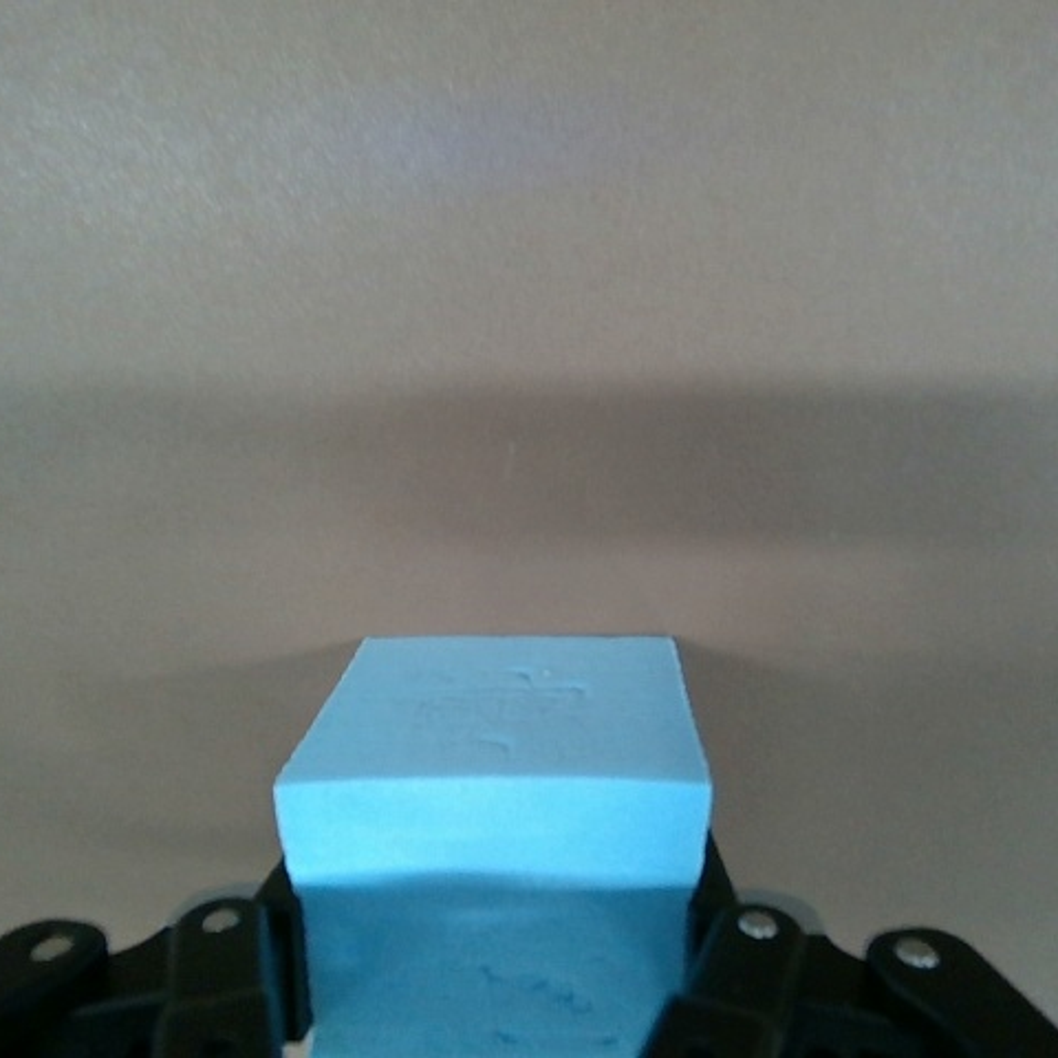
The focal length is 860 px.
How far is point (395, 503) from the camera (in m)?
0.16
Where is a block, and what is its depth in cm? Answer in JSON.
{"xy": [492, 803], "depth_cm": 11.7}
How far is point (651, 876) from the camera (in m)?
0.12
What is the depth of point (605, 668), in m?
0.16
